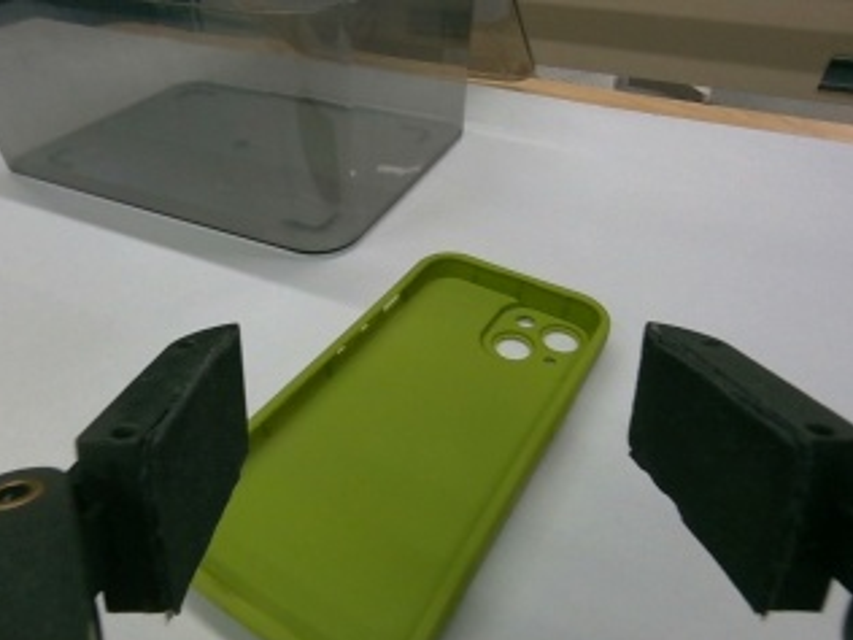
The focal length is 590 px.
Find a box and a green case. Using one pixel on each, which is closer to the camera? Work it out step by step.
Box: at (249, 114), depth: about 22.3 cm
Green case: at (398, 441), depth: about 17.9 cm
Comparison: 17.9 < 22.3
Closer to the camera: green case
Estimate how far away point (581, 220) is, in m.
0.28
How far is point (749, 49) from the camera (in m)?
1.17
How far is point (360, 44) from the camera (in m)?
0.22
